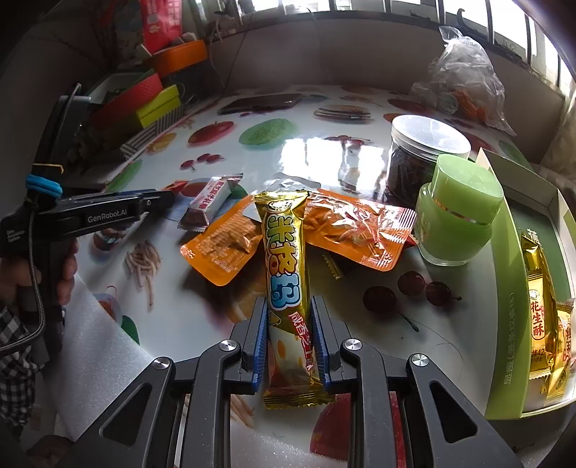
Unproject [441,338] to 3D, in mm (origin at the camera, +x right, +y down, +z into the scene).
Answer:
(93, 56, 101)

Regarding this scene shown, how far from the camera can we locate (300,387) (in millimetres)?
90

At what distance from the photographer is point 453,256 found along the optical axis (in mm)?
114

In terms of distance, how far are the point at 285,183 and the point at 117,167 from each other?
0.430 meters

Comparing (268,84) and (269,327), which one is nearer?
(269,327)

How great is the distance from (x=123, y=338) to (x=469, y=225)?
249 millimetres

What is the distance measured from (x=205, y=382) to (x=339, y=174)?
199 mm

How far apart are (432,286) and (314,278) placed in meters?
0.080

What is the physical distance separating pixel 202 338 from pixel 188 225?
0.317 ft

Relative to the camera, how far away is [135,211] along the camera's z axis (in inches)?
5.29

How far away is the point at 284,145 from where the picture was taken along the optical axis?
0.254 meters

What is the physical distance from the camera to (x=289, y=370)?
9.3cm

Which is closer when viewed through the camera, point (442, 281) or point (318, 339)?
point (318, 339)

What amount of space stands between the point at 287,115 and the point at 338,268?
0.303m

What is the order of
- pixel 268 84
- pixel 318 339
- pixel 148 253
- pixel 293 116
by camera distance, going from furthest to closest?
1. pixel 268 84
2. pixel 293 116
3. pixel 148 253
4. pixel 318 339

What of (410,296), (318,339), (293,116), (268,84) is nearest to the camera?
(318,339)

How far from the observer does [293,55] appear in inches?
17.05

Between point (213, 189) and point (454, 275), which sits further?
point (213, 189)

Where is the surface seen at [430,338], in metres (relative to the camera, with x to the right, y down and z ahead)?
(0.085, 0.056, 0.103)

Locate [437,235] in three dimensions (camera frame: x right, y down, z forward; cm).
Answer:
(9.1, -0.6, 11.2)

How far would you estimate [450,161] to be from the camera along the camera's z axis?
0.101 meters

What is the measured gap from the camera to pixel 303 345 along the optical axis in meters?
0.098

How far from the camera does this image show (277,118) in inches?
12.60
